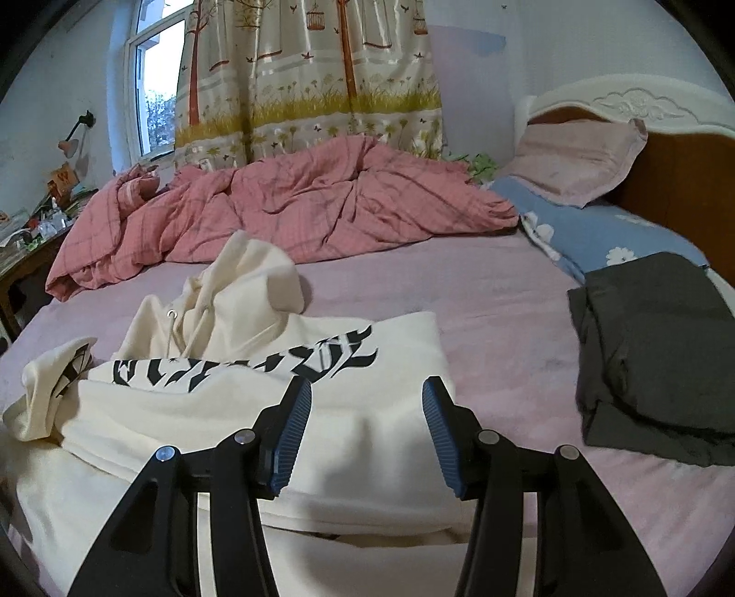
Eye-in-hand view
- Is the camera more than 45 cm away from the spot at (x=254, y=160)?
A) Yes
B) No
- A
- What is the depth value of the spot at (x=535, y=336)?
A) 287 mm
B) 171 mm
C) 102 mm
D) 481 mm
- A
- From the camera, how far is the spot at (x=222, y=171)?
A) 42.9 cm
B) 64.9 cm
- B
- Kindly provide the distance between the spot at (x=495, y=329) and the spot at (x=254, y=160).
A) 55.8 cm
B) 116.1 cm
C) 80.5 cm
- B
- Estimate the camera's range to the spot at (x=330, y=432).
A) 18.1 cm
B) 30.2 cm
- A
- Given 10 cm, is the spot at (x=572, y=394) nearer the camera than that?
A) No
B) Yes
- A
